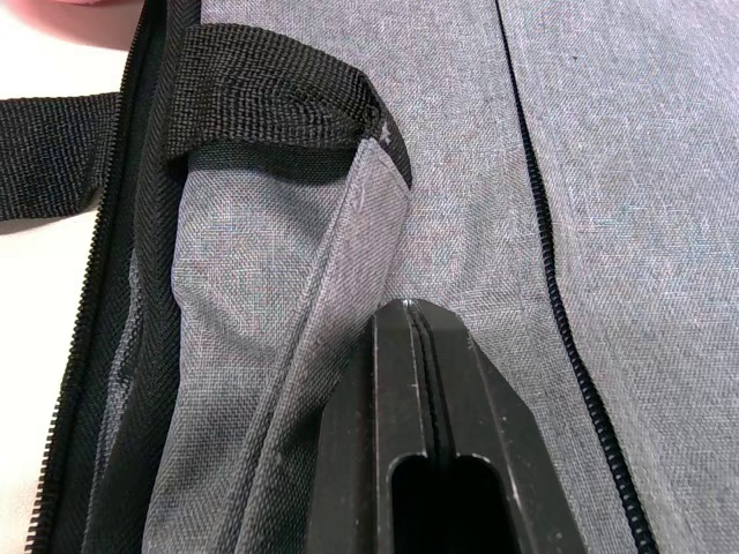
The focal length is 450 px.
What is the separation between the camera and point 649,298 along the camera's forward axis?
97mm

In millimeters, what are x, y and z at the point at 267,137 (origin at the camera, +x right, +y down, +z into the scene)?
(-22, -29, 97)

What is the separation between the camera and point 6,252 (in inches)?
4.07

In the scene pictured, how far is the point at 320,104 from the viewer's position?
10.0 cm

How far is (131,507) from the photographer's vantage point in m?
0.08

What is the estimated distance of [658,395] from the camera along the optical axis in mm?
89

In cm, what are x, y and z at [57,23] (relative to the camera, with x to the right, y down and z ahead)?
(-8.9, -7.2, 12.7)

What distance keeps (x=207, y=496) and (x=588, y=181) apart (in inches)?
4.19

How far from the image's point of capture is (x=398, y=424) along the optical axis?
6.0 centimetres

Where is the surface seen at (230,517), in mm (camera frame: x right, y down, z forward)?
(-23, 41, 75)

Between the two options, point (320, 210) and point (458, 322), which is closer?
point (458, 322)

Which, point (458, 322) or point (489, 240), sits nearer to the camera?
point (458, 322)

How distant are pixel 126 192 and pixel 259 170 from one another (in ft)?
0.12

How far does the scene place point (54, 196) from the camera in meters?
0.11

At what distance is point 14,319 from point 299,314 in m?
0.07

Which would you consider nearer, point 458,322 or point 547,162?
point 458,322

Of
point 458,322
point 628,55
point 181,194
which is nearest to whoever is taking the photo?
point 458,322

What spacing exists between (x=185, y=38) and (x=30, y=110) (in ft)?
0.15

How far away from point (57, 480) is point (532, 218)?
0.363 feet

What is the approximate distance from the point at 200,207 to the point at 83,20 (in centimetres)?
8.3

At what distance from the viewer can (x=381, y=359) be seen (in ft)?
0.23

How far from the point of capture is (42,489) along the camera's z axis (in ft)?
0.27

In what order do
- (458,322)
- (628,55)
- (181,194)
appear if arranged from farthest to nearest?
(628,55) > (181,194) > (458,322)
